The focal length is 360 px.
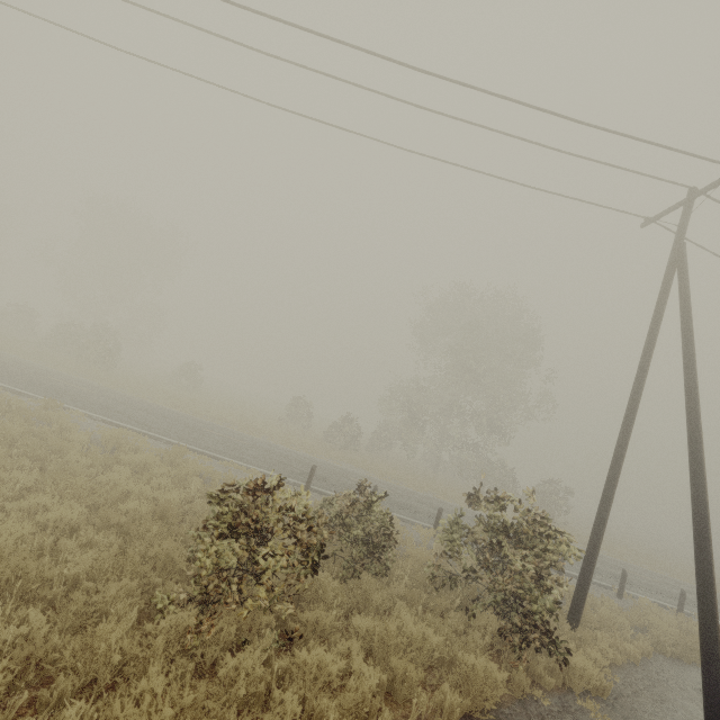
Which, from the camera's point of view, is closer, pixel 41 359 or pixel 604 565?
pixel 604 565

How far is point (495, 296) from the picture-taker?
33000 millimetres

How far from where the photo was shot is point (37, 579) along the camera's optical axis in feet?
14.4

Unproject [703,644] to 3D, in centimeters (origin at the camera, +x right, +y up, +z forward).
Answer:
(582, -481, 610)

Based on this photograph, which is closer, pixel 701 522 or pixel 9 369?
pixel 701 522

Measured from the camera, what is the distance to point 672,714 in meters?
7.27

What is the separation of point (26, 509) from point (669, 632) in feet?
54.0

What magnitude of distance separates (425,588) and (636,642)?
20.8ft

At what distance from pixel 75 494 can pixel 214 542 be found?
414 centimetres

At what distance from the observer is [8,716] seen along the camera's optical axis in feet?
10.5

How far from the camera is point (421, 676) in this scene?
5.04 m

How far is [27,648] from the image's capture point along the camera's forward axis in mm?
3504

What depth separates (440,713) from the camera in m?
5.10

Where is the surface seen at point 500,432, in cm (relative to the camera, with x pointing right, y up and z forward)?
(1093, -566, 2809)

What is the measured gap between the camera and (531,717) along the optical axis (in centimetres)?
570

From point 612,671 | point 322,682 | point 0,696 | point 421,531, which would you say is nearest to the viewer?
point 0,696

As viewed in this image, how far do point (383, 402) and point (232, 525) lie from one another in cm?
3078

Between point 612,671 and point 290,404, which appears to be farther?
point 290,404

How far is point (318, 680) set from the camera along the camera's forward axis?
4410 millimetres

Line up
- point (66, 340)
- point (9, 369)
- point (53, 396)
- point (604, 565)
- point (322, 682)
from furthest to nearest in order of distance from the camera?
point (66, 340) → point (604, 565) → point (9, 369) → point (53, 396) → point (322, 682)
